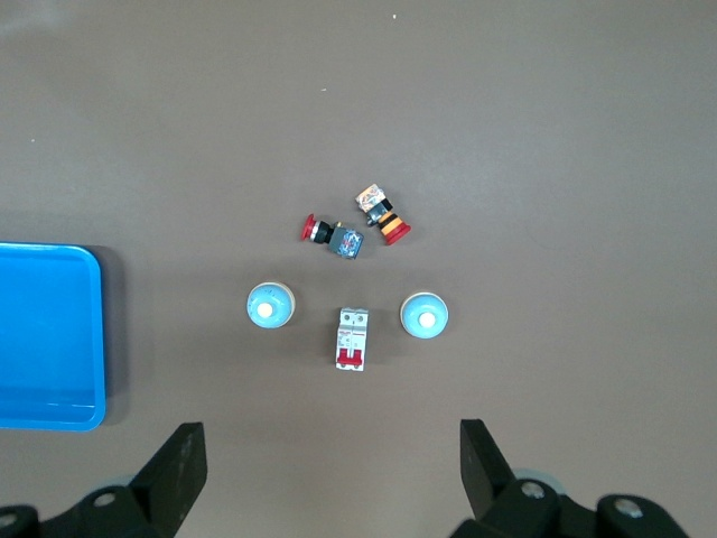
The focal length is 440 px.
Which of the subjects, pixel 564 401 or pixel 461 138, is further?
pixel 564 401

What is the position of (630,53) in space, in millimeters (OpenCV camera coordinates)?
(342, -276, 545)

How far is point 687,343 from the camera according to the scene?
0.587m

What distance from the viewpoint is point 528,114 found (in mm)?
559

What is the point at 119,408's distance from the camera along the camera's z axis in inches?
24.85

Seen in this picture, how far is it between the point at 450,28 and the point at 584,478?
64.4 centimetres

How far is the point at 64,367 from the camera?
2.038ft

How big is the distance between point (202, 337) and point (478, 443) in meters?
0.551

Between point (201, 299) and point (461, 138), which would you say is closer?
point (461, 138)

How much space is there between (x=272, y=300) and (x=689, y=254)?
21.86 inches

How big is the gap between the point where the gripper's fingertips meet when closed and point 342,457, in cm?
51.0

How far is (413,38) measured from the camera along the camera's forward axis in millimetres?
553

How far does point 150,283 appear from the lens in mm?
606

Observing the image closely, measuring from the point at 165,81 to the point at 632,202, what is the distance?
2.096ft

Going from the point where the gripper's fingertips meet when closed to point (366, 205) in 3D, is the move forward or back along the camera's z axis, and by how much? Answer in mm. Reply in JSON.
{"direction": "forward", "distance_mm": 395}

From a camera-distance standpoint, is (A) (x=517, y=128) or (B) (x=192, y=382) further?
(B) (x=192, y=382)

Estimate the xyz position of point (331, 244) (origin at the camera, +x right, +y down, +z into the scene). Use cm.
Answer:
(-3.9, -3.3, 56.2)

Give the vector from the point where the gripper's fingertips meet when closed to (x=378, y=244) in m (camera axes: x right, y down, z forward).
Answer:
(0.034, -0.095, 0.425)

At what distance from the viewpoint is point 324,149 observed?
22.62 inches

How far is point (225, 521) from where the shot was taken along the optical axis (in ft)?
2.124

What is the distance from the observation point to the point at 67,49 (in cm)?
57.1

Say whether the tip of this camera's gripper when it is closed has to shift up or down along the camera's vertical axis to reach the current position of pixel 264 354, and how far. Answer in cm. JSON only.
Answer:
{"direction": "down", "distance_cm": 5.9}

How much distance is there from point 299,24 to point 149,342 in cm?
48.0

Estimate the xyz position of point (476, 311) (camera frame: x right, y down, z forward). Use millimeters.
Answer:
(158, 55, 594)

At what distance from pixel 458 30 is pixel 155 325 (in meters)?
0.571
